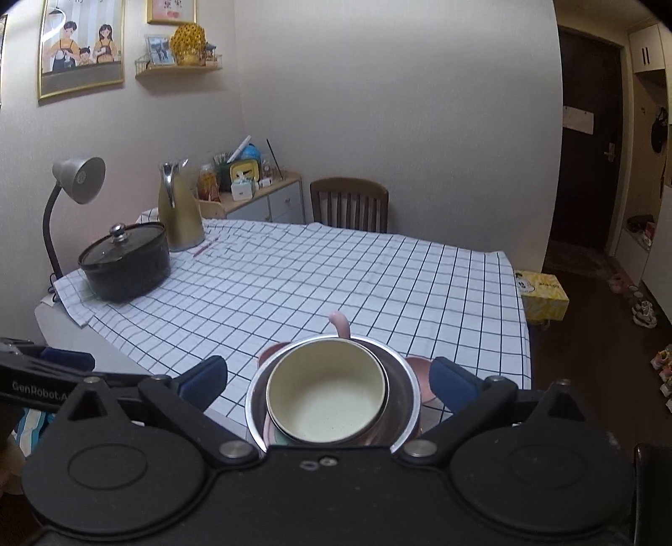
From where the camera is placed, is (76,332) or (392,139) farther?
(392,139)

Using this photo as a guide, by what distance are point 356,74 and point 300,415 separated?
1463 millimetres

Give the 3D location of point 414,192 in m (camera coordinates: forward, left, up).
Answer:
(1.420, -0.408, 0.450)

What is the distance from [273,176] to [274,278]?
1.048 metres

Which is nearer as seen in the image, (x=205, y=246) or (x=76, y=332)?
(x=76, y=332)

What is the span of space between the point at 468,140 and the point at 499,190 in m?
0.262

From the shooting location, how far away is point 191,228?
92.9 centimetres

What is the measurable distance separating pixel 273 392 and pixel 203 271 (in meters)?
0.592

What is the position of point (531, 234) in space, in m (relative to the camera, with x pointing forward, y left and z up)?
(1.253, -0.958, 0.246)

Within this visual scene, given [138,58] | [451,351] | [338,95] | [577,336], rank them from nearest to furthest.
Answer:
[451,351]
[138,58]
[338,95]
[577,336]

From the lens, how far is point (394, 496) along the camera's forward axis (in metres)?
0.044

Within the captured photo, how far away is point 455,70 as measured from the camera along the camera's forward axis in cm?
103.3

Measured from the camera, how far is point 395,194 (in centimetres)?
146.5

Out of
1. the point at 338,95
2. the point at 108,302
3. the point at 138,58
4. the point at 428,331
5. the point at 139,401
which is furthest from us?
the point at 338,95

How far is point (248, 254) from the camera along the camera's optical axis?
0.854 meters

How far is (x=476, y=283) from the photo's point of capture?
0.649 meters

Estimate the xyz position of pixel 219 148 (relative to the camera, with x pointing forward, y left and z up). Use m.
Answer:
(1.481, 0.586, 0.734)

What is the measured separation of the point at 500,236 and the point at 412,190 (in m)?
0.484

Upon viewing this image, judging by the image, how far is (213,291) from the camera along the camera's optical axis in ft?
2.274

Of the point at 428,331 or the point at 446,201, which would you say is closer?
the point at 428,331

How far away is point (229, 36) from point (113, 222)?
1.209m

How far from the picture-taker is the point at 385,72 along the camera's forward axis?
45.87 inches

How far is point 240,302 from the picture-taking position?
64.9 centimetres
